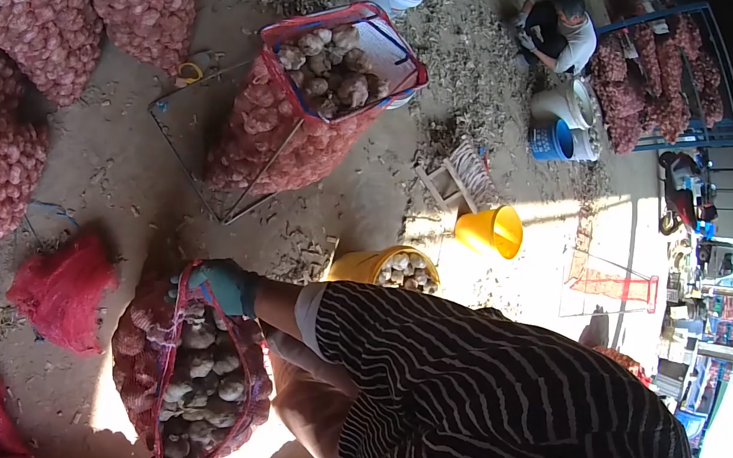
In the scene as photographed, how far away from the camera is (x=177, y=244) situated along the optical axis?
1.017m

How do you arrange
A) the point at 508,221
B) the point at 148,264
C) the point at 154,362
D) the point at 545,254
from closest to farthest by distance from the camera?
the point at 154,362 < the point at 148,264 < the point at 508,221 < the point at 545,254

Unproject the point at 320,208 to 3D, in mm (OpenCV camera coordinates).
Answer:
(-166, -75, 1315)

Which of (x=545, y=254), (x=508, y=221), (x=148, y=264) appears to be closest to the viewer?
(x=148, y=264)

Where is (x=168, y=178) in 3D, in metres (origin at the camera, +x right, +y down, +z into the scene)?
(-0.615, -0.173, 1.025)

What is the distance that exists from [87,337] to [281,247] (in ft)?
2.352

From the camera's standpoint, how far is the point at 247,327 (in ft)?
1.944

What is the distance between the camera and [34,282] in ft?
2.341

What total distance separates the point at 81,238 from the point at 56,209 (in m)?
0.156

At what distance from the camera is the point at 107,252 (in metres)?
0.898

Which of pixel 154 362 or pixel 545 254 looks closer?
pixel 154 362

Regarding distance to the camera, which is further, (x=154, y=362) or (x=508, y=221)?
(x=508, y=221)

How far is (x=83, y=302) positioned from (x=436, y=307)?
914 millimetres

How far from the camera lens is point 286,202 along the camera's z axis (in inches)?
49.02

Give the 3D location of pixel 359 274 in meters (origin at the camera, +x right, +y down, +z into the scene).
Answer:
(-0.022, 0.139, 1.119)

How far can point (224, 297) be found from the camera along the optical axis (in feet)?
1.644

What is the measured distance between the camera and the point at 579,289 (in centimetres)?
244.3

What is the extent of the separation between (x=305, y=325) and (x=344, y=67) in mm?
607

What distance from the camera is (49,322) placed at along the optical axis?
2.326 ft

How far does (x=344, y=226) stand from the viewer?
1.374m

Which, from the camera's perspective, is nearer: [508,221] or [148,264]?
[148,264]

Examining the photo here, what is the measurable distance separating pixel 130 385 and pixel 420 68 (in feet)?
2.675

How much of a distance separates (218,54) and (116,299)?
35.74 inches
